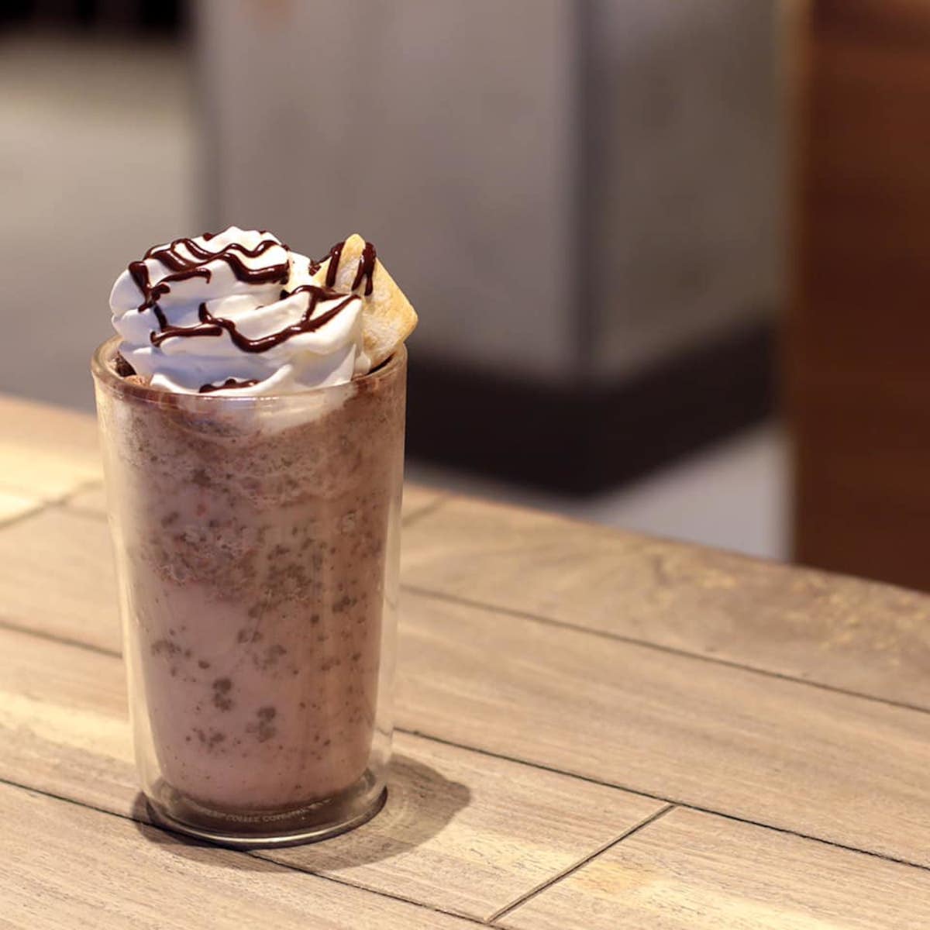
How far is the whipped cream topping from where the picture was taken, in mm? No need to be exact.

776 millimetres

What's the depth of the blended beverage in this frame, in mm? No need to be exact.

778 millimetres

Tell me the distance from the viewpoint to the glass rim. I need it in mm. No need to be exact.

763 millimetres

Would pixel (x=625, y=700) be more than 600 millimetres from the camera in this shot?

yes

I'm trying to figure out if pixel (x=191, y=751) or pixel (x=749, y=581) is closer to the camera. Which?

pixel (x=191, y=751)

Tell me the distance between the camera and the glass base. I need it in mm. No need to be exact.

810 millimetres

